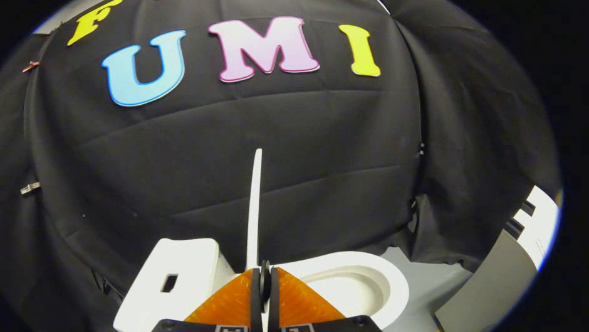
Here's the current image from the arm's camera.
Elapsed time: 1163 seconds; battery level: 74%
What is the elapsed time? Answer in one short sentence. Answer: The elapsed time is 1163 seconds.
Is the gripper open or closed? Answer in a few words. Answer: Closed or nearly closed
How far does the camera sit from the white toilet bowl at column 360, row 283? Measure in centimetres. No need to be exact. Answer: Depth: 55 centimetres.
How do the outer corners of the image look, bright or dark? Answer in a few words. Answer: Dark, almost black
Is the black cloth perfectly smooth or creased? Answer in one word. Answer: Creased
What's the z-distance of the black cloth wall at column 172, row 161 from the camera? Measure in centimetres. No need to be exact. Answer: Approximately 61 centimetres.
